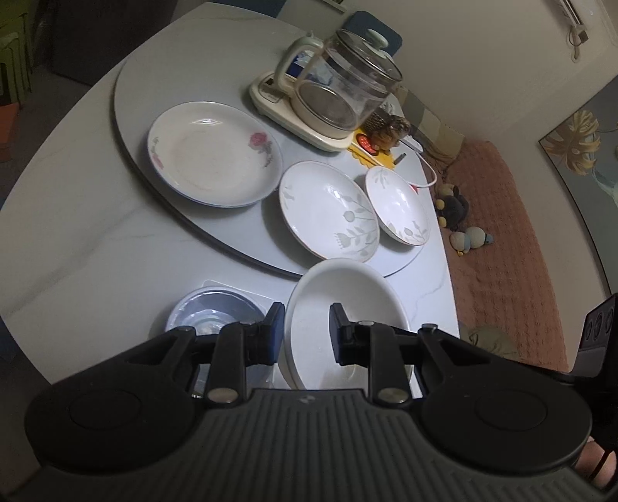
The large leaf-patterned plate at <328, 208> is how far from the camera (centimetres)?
around 47.6 centimeters
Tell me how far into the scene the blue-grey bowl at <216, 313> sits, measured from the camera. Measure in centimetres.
around 33.3 centimeters
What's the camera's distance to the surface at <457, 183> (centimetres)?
around 178.8 centimeters
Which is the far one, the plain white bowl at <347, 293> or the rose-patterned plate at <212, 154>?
the rose-patterned plate
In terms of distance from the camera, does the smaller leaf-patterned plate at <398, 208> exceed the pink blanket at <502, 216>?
no
